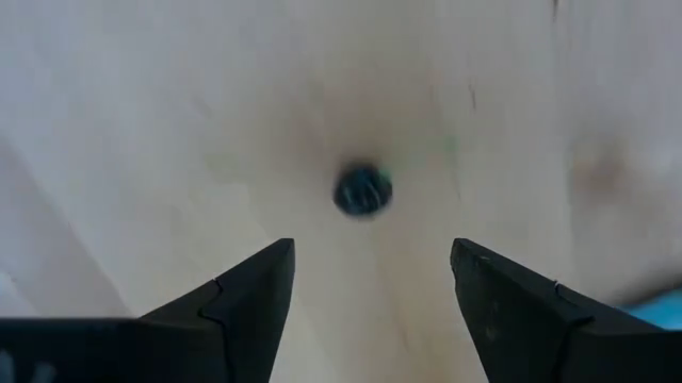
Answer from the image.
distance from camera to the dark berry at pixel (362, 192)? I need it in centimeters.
16.0cm.
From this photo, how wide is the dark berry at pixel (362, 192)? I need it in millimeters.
28mm.
